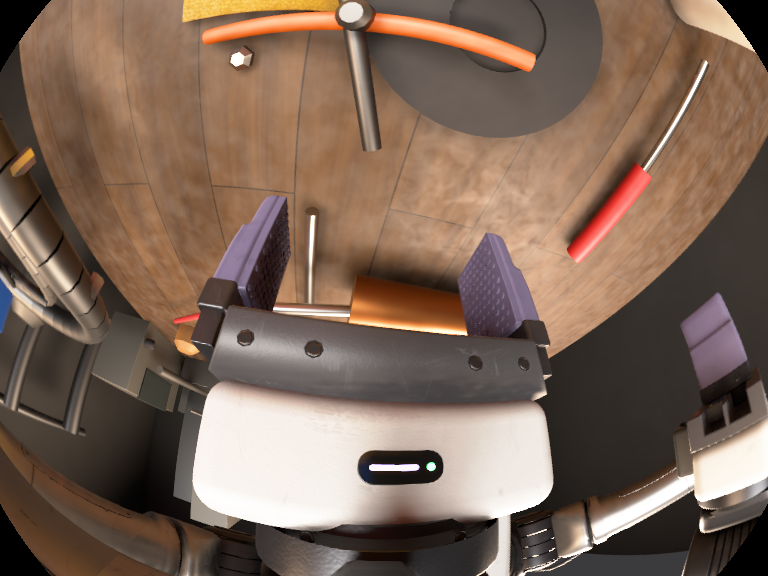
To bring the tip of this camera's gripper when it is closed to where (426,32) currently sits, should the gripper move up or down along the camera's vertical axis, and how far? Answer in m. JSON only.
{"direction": "up", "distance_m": 0.188}

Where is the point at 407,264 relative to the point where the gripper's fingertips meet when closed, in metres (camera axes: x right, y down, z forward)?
(0.043, -0.019, 0.348)

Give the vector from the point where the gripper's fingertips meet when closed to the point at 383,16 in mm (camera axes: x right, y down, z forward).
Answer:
(0, -205, 10)

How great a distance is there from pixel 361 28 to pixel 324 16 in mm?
40

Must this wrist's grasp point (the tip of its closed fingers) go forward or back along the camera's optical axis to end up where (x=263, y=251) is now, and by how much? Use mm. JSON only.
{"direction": "back", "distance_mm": 41}

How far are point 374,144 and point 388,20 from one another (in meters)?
0.124

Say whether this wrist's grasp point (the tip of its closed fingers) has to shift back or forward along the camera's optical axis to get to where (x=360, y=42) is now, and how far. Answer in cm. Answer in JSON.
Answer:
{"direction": "forward", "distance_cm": 3.0}

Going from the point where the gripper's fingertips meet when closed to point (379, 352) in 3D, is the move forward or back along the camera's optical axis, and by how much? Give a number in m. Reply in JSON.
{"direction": "back", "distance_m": 0.064}

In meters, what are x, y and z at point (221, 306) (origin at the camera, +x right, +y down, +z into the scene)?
(-0.048, 0.005, 0.068)

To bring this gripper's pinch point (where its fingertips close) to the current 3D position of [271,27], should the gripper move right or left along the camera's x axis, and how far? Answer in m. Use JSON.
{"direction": "left", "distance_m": 0.106}

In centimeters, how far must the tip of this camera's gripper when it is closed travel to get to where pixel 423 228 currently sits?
29.4

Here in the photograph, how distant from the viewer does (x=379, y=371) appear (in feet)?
0.203

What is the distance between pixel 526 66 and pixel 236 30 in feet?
0.910

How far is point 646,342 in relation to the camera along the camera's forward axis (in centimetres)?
138.1

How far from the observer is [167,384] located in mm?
820

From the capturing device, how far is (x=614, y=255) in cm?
42.9

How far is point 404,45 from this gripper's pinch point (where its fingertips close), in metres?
0.208

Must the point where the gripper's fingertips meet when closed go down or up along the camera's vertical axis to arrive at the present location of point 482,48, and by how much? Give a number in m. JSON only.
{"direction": "up", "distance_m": 0.177}

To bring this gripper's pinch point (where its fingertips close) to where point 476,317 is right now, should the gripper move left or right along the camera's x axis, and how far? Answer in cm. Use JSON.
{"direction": "right", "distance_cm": 4.4}

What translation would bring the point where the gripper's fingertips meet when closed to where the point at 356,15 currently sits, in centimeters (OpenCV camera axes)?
(-2.2, -19.1, -0.1)
